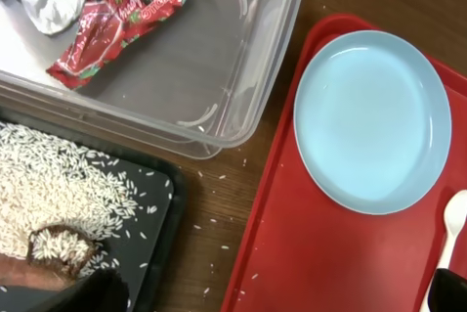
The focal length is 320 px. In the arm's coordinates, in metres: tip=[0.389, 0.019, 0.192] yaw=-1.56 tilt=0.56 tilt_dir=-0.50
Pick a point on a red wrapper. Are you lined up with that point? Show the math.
Red wrapper: pixel (119, 17)
Where the gripper would land: (211, 215)
Error right in the picture ≈ -0.077 m
Error up in the picture ≈ 0.161 m
Picture right, in the arm's axes = (cos(yaw), sin(yaw)) = (cos(-1.56), sin(-1.56)) = (0.011, -1.000)
Picture up, in the arm's axes = (-sin(yaw), cos(yaw)) = (1.000, 0.011)
Move = error right × picture right + error up × picture up = -0.077 × (0.011, -1.000) + 0.161 × (1.000, 0.011) = (0.160, 0.079) m
Goal = tip + move = (0.389, 0.019) + (0.160, 0.079) = (0.549, 0.098) m
Distance to move = √(0.160² + 0.079²) = 0.178 m
Lined up (within 0.02 m)? 0.178 ≥ 0.02, so no
